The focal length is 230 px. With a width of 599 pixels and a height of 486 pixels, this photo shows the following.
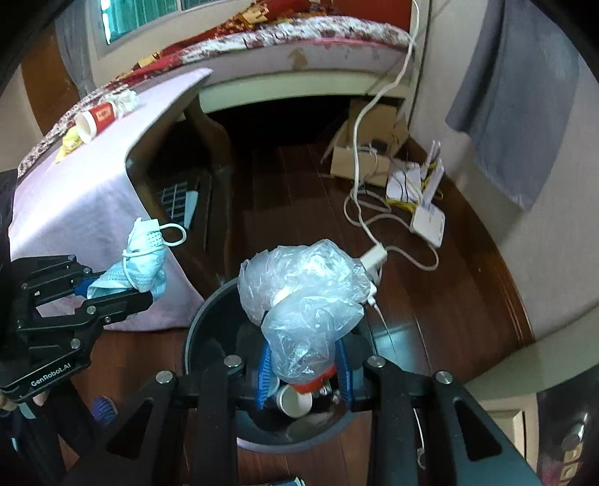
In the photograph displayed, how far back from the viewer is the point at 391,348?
47.4 cm

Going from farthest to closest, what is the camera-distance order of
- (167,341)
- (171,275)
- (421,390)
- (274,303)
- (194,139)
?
(194,139)
(167,341)
(171,275)
(274,303)
(421,390)

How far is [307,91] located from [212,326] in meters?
0.759

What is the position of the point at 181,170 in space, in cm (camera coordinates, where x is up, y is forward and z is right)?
(32.5, 72.4, -44.3)

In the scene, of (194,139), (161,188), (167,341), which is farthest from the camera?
(161,188)

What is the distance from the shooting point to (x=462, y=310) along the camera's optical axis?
503mm

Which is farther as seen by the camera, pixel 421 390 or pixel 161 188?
pixel 161 188

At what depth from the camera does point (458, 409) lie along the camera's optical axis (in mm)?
50

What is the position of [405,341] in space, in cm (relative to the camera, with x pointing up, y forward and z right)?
(-19.7, 48.0, 24.5)

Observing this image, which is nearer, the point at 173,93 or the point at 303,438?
the point at 303,438

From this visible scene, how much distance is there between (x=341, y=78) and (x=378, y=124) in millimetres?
259

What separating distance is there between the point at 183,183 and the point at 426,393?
32.27 inches

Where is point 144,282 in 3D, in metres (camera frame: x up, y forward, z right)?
(-0.015, 0.120, -0.098)

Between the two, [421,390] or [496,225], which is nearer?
[421,390]

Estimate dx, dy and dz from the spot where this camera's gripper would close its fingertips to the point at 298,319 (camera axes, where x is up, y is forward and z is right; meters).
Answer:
(0.012, -0.039, -0.002)

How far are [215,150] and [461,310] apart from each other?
86.9 cm

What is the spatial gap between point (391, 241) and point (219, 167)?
59.6 centimetres

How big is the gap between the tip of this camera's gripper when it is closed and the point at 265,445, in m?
0.187

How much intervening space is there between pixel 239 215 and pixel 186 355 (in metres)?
0.524

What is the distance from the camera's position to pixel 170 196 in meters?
0.651

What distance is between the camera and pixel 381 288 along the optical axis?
21.81 inches

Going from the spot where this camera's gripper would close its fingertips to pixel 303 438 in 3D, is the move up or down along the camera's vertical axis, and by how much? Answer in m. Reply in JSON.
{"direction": "down", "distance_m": 0.173}

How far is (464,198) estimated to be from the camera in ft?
2.024

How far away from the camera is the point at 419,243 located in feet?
2.020

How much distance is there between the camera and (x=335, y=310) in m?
0.091

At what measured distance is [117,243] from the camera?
225 mm

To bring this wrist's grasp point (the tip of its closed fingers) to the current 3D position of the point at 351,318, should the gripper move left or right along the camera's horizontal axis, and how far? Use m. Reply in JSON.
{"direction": "right", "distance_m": 0.020}
